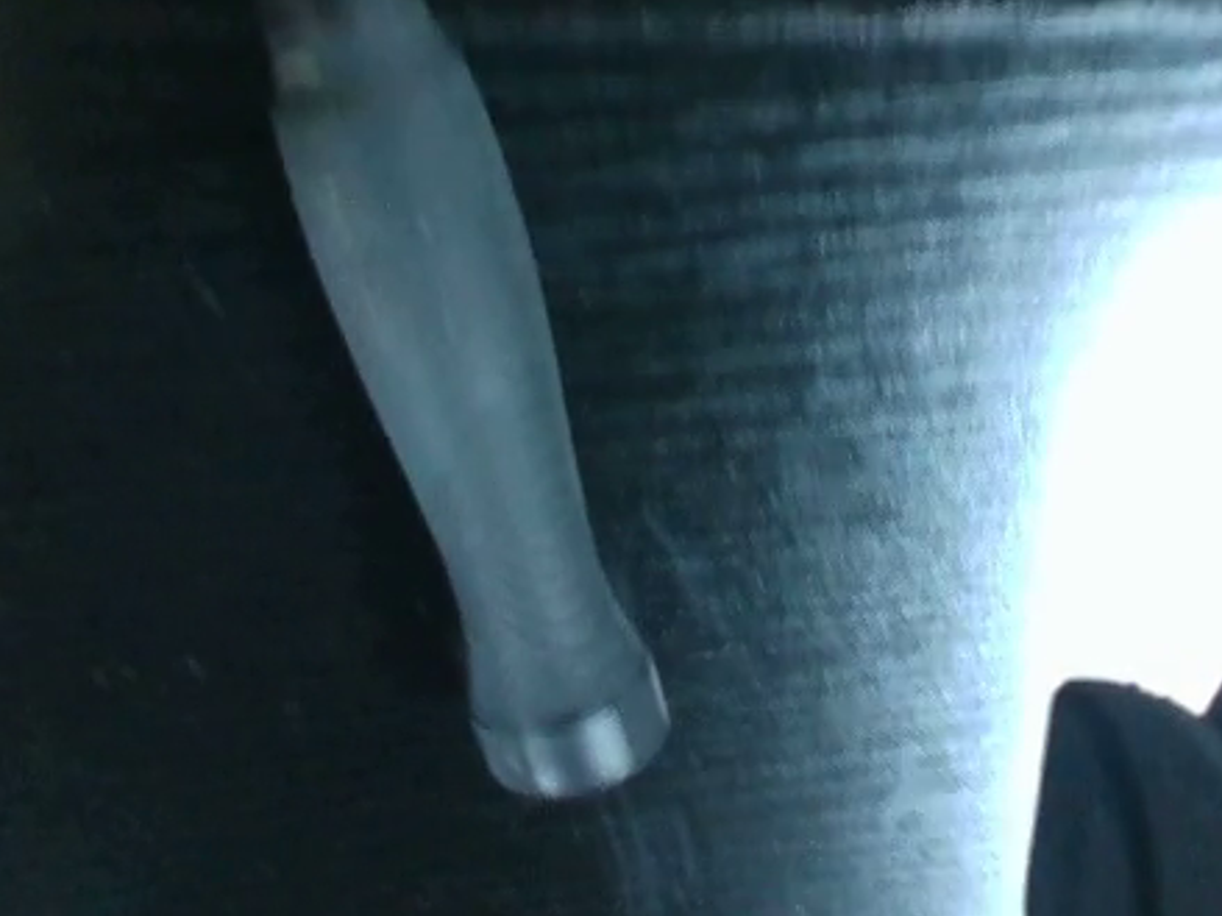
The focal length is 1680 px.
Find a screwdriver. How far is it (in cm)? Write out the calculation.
Location: (405, 199)
Endpoints: (333, 305), (529, 242)
Size in pixels = √((529 - 333)² + (305 - 242)²) = 206 px
True size ≈ 2.1 cm
Distance = focal length × true size / size in pixels = 1680 × 2.1 / 206 = 17.1 cm
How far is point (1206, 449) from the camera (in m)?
0.204
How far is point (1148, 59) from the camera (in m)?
0.188
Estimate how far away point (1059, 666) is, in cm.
21.1
